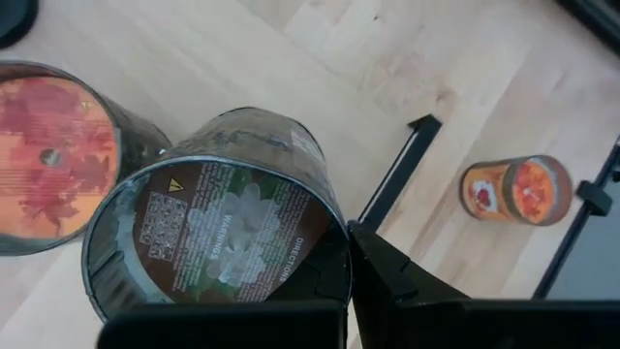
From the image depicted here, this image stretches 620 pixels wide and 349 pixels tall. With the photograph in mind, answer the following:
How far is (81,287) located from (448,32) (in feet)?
1.761

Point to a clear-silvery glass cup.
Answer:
[218,233]

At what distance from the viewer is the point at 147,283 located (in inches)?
4.10

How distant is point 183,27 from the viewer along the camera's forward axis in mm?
221

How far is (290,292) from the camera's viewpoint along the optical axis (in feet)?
0.199

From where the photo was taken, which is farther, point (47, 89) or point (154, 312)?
point (47, 89)

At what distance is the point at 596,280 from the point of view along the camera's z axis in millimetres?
442

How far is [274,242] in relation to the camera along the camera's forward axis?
11.5cm

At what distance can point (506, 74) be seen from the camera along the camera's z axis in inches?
16.93

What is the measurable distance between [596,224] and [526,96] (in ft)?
0.695

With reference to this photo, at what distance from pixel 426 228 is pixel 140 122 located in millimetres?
343

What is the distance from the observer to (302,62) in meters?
0.234

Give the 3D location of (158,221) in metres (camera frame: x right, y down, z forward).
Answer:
(-0.052, 0.015, 0.105)

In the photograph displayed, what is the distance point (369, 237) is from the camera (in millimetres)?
91

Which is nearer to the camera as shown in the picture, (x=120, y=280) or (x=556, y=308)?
(x=556, y=308)

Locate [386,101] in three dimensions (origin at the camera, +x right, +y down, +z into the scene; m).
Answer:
(0.094, -0.097, 0.399)

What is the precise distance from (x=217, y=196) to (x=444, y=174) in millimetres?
362

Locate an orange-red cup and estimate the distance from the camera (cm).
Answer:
(53, 156), 12.7 cm

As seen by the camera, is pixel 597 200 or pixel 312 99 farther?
pixel 597 200
